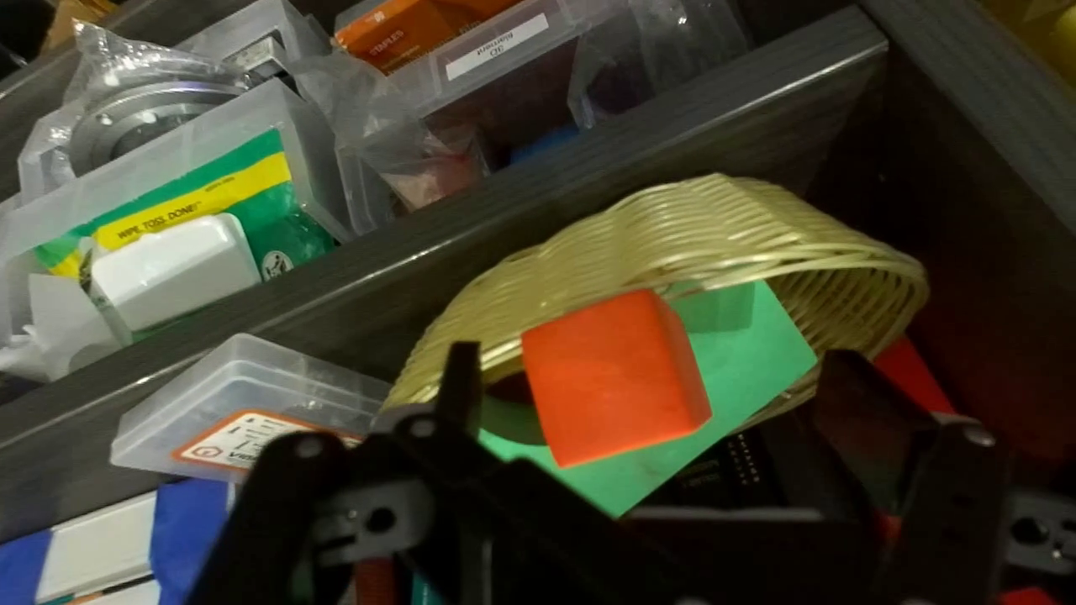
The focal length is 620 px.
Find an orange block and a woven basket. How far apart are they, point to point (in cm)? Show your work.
Orange block: pixel (614, 376), depth: about 15.2 cm
Woven basket: pixel (711, 232), depth: about 20.7 cm
Offset across the image: about 5.8 cm
Depth offset = 20.7 - 15.2 = 5.5 cm
Distance = sqrt(offset across the image^2 + depth offset^2) = sqrt(5.8^2 + 5.5^2) = 8.0 cm
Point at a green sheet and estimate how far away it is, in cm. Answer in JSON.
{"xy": [752, 351], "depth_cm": 23.3}
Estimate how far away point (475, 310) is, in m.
0.237
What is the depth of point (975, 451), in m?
0.110
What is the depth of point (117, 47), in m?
0.454
